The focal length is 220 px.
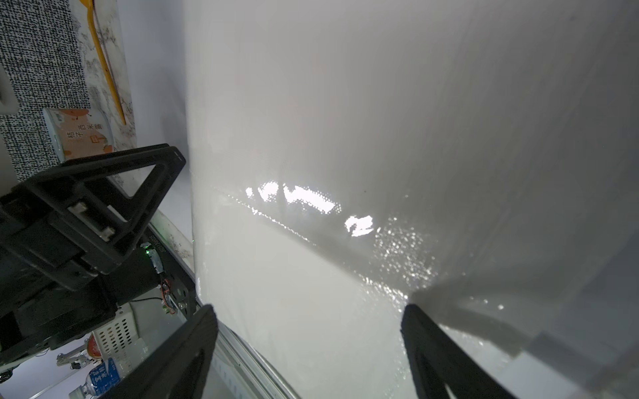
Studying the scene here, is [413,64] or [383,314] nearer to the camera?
[413,64]

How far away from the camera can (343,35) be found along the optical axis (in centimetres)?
7.9

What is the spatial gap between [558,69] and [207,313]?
0.13m

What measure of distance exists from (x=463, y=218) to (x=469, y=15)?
0.201 ft

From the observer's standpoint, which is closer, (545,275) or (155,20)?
(545,275)

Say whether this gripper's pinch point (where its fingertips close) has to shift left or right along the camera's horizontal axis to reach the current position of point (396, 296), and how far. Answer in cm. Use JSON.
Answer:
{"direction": "right", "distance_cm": 4.1}

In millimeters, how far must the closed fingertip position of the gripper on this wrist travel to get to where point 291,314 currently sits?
48

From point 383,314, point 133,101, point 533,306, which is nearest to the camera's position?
point 533,306

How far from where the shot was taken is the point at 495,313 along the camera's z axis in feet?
0.28

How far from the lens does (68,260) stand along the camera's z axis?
13.5 centimetres

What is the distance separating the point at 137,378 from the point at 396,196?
9.9 cm

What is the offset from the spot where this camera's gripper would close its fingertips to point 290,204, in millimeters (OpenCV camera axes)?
(-11, -45, 17)

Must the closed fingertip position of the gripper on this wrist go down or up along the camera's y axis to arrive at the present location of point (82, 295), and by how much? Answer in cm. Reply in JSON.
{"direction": "down", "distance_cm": 6.2}

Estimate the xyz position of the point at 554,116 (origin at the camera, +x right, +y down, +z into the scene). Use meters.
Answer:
(0.068, -0.020, 0.062)

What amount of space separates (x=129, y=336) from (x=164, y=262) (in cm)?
54.0

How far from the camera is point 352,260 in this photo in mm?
113

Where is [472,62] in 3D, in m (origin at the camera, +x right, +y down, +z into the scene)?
(0.048, -0.036, 0.066)

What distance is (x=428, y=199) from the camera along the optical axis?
0.286 feet

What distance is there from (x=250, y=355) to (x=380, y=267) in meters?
0.22

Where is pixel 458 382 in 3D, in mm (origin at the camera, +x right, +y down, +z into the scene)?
(41, 49, 62)

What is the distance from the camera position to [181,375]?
2.91 inches

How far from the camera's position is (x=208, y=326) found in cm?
8.9

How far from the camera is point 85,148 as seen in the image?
0.35 meters

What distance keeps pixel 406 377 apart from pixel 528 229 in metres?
0.09

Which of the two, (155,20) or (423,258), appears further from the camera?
(155,20)

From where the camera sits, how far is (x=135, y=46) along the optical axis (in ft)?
0.74

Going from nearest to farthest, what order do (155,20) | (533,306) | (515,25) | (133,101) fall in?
(515,25) → (533,306) → (155,20) → (133,101)
